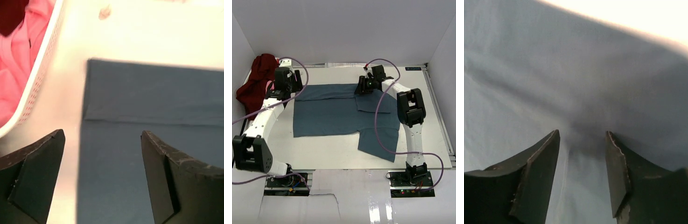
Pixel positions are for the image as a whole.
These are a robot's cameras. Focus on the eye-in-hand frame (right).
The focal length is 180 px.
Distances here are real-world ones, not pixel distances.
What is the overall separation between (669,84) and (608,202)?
118 millimetres

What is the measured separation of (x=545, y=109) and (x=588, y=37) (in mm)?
82

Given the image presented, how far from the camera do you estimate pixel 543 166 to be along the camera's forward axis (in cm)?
10.2

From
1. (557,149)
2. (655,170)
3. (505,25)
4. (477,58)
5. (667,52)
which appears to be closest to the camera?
(655,170)

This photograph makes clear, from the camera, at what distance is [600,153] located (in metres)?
0.163

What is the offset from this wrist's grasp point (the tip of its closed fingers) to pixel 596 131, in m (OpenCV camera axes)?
(0.013, -0.002, 0.013)

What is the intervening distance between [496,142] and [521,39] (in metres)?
0.146

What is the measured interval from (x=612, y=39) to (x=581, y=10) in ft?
0.129

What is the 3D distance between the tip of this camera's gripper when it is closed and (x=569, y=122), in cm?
3.1

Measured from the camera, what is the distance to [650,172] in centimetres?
6.5

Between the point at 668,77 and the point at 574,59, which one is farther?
the point at 574,59

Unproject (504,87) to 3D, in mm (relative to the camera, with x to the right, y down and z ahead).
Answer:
(-86, -30, 226)

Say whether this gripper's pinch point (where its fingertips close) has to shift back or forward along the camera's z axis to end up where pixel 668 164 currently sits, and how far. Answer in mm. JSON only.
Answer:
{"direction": "back", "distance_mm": 19}

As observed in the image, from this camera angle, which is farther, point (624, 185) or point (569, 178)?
point (569, 178)

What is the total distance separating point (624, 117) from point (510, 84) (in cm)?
13.7

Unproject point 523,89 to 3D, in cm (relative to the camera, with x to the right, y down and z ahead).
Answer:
(-5.6, -2.5, 20.4)

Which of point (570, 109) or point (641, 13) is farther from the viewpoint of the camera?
point (570, 109)

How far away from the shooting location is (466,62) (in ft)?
0.875

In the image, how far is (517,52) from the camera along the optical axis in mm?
205

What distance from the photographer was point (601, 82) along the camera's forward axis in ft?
0.502

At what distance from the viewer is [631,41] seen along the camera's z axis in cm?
13.3

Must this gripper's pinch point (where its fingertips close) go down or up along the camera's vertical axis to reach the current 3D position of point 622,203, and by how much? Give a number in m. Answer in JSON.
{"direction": "down", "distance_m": 0.020}

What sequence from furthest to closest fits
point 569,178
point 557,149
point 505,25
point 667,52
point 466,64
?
point 466,64 > point 505,25 > point 569,178 > point 557,149 > point 667,52

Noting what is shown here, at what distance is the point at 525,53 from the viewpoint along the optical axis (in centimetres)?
20.0

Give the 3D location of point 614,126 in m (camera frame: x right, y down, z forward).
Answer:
(0.033, 0.012, 0.151)

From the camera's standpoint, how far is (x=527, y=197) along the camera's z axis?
76 millimetres
